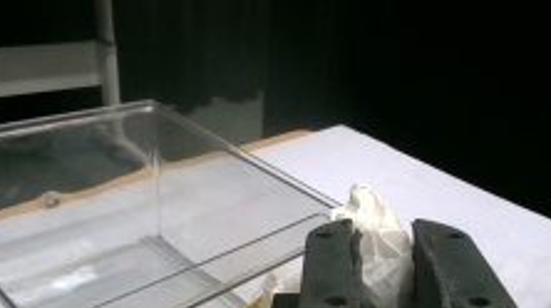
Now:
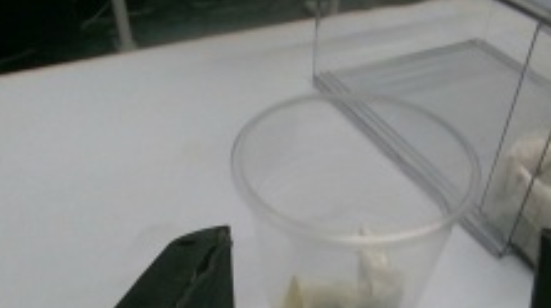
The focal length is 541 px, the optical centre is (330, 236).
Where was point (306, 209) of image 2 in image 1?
out of view
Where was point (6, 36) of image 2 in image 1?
out of view
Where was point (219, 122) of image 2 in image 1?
out of view
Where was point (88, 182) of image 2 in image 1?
out of view
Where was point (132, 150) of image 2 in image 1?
out of view
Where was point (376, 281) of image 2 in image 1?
out of view
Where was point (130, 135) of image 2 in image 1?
out of view
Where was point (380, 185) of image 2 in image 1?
out of view
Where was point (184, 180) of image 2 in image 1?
out of view
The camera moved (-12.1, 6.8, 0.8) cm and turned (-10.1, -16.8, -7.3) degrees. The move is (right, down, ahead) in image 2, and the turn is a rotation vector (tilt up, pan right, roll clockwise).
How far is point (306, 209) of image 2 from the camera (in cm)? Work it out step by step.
Match in image 1: out of view, so can't triangulate
Estimated depth: about 19.3 cm
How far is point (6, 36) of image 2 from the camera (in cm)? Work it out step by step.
Match in image 1: out of view, so can't triangulate
Estimated depth: about 154.8 cm
